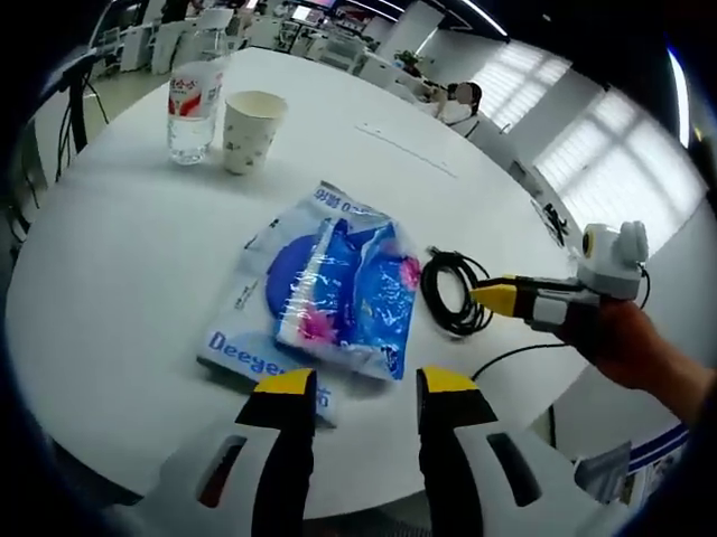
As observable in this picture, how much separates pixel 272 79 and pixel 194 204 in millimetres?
461

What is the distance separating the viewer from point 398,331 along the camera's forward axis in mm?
203

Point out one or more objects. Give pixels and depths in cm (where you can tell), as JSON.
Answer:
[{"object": "white round table", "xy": [123, 281]}, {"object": "water bottle", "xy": [196, 106]}, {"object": "patterned paper cup", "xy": [252, 130], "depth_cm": 17.6}, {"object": "coiled black cable", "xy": [430, 289]}]

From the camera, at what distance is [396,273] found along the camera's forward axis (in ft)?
0.765

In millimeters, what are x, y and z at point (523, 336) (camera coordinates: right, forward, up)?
(281, 342, -123)

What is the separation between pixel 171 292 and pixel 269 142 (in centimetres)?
17.6

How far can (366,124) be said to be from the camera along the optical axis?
46.0 centimetres

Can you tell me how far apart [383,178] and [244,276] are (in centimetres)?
27.3

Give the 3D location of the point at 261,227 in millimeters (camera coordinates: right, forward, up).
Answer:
(-99, 208, 38)

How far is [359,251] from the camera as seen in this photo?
0.205 metres

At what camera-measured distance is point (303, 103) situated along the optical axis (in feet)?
1.278

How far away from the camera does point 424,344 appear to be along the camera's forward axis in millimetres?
231

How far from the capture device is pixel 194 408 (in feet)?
0.352

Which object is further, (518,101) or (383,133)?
(518,101)

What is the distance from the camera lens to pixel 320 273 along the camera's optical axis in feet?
0.595

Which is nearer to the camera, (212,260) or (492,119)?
(212,260)

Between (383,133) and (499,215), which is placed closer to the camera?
(383,133)

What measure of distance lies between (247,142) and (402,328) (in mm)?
233
